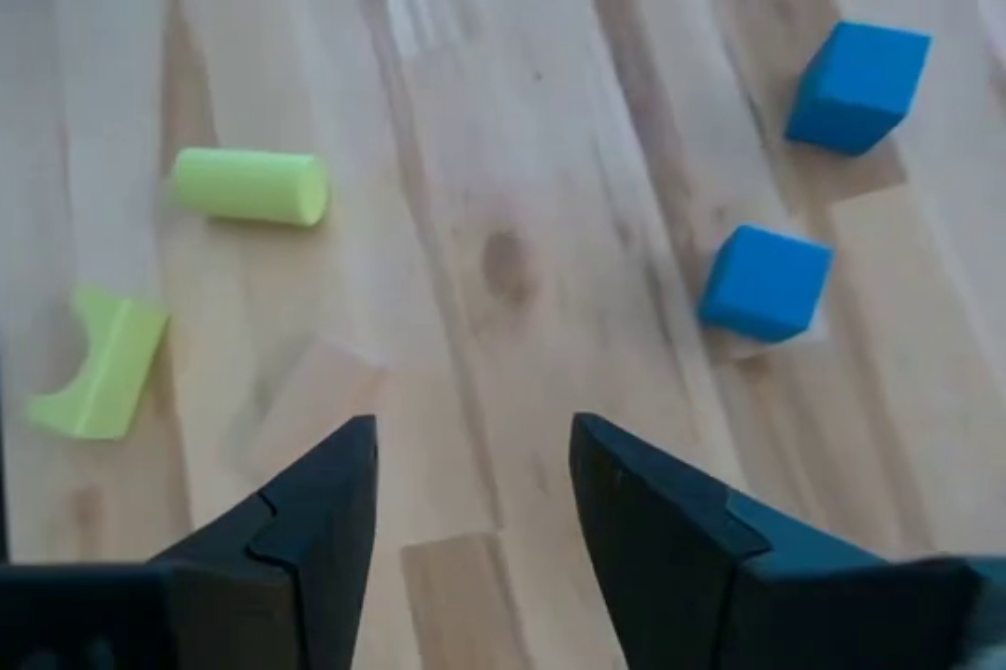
Before I do anything, I need to know how wide the light green cylinder is. I need it in inches. Tell me briefly.
My estimate is 1.1 inches.

Longest visible extent of the light green cylinder? I need it in inches. Tell me briefly.
It's 2.7 inches long.

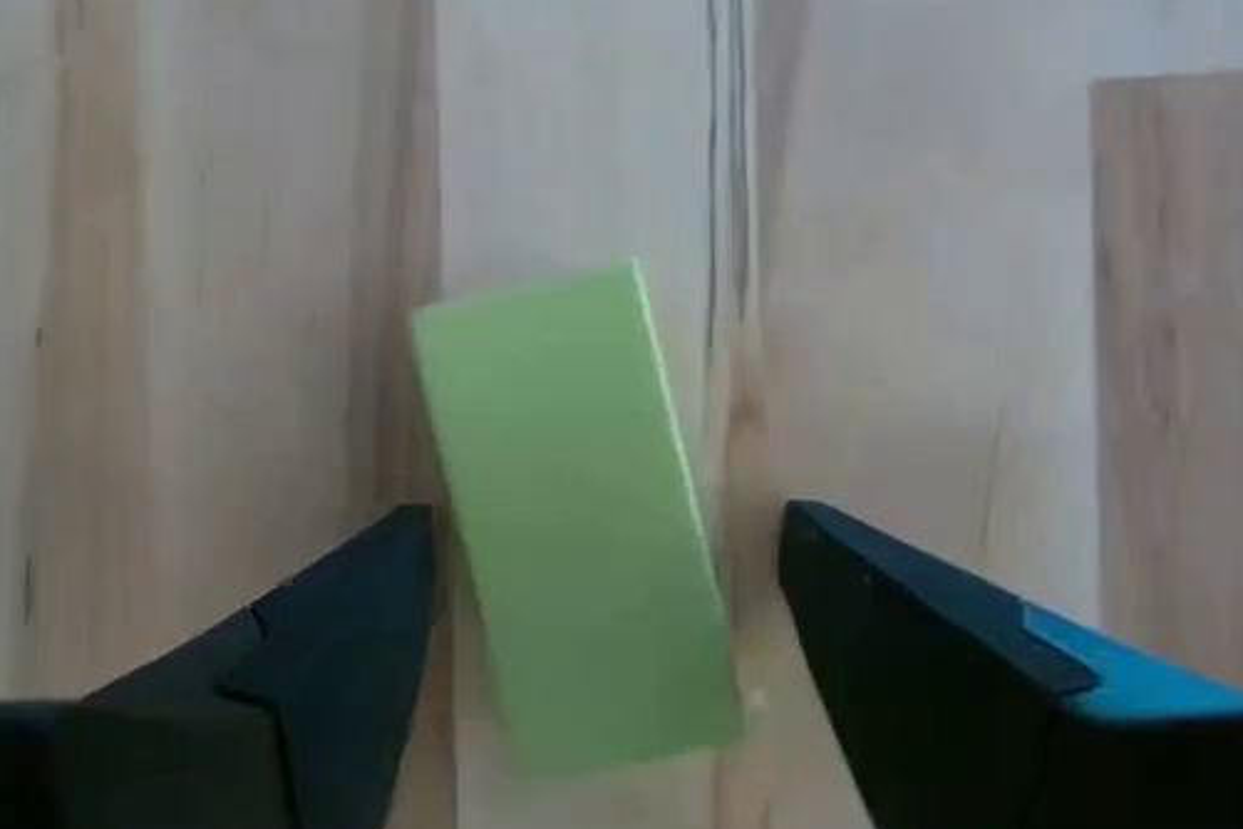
Before I do anything, I need to know how wide the light green bar is. I need it in inches. Tell me briefly.
My estimate is 1.1 inches.

Longest visible extent of the light green bar? I need it in inches. Tell me briefly.
It's 2.2 inches long.

